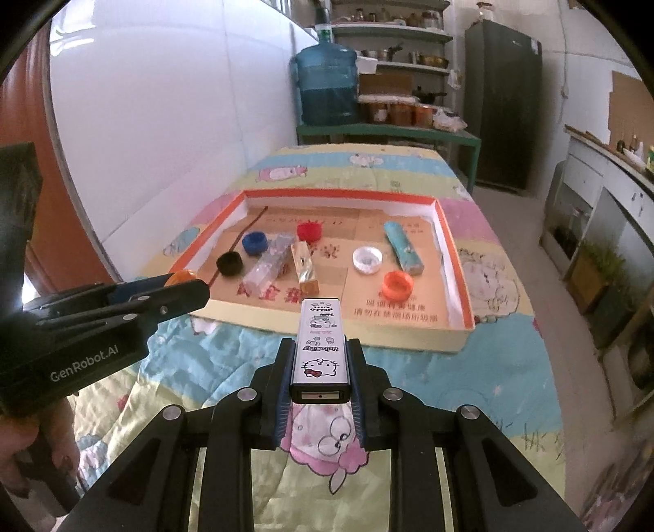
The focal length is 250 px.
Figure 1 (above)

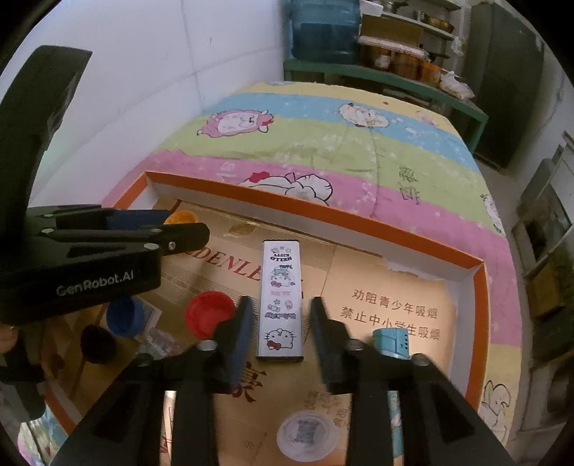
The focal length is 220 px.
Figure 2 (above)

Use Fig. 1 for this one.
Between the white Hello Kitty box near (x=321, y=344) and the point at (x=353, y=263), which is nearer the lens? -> white Hello Kitty box near (x=321, y=344)
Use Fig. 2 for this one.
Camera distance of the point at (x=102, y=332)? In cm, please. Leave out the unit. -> 10.9
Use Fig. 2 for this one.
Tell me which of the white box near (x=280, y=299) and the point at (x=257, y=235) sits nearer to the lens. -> white box near (x=280, y=299)
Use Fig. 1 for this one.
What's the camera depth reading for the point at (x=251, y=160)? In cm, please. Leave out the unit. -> 59.8
